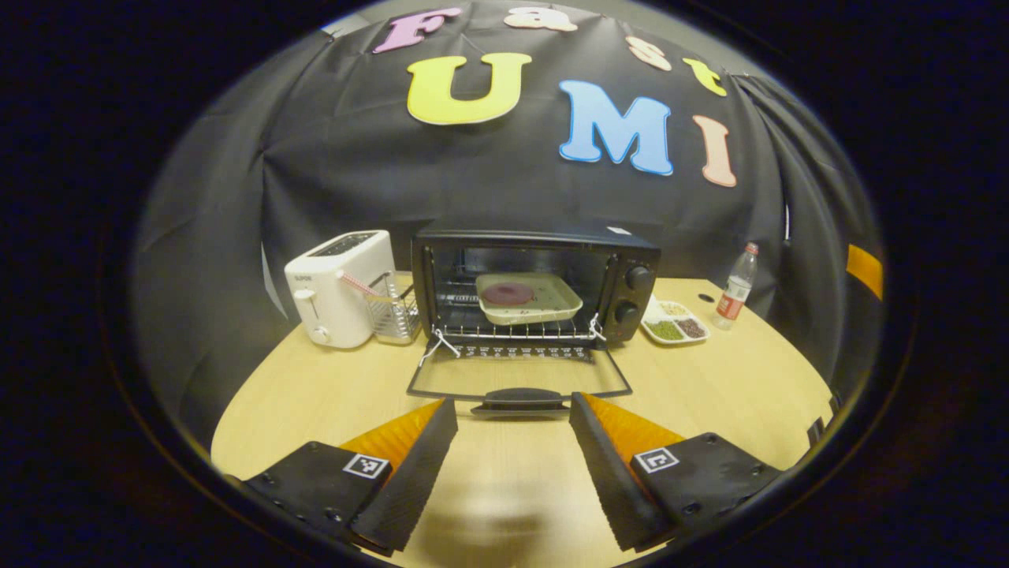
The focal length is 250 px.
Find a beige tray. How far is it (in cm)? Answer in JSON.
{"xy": [552, 300], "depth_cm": 40.1}
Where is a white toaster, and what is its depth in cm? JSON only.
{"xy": [339, 288], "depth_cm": 32.3}
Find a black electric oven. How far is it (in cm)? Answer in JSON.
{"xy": [623, 260], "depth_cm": 31.5}
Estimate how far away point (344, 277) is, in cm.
31.8
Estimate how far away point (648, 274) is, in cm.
31.6
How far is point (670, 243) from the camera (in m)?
0.649
